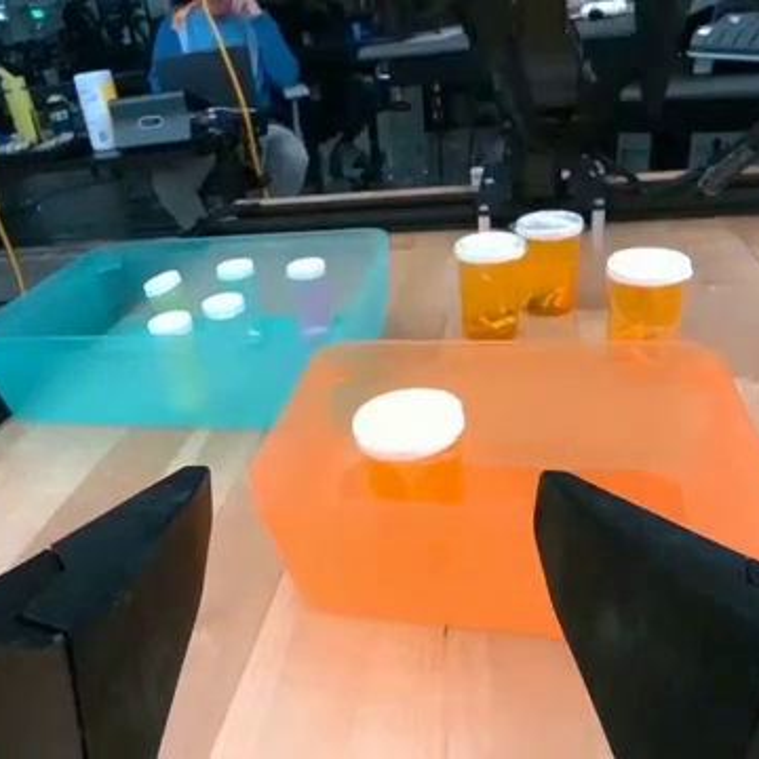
Prompt: Along the horizontal axis of the image, is the orange bin at (620, 414) left or right of the teal bin at (68, 355)?
Response: right

Prompt: one word, left or right: which side of the teal bin at (68, 355) is the white cap at (410, 420) on in the picture?
Response: right

Prompt: In comparison to the white cap at (410, 420), how is the teal bin at (68, 355) placed relative to the camera: farther or closer?
Response: farther

Prompt: Is the white cap at (410, 420) under 0.07 meters wide? Reply YES or NO.
Response: YES

